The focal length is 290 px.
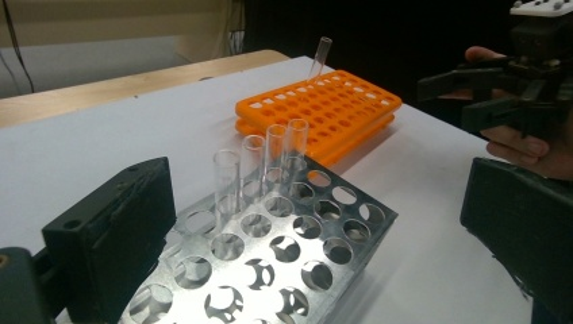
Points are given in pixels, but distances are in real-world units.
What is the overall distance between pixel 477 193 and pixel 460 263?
0.245 m

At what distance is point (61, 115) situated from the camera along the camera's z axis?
34.4cm

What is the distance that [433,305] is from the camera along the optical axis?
0.243 m

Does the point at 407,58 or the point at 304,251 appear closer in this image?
the point at 304,251

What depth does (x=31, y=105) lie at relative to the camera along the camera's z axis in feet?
1.241

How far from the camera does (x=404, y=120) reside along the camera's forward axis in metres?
0.505

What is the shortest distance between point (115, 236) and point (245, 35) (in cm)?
163.1

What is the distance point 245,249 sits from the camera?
16.7cm

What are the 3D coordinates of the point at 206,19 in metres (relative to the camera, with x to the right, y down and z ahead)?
(-0.466, -0.830, 1.697)

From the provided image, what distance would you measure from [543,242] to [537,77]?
0.911ft

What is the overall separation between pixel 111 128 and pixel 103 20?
134.5 centimetres

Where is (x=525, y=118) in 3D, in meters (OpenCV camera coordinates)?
(0.198, -0.037, 0.242)

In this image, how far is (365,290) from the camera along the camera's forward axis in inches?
9.59

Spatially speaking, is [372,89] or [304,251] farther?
[372,89]

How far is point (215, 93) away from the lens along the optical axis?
1.490 feet

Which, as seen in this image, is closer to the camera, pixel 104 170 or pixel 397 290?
pixel 397 290

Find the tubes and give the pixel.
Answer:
(261, 168)

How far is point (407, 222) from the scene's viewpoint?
1.036 ft
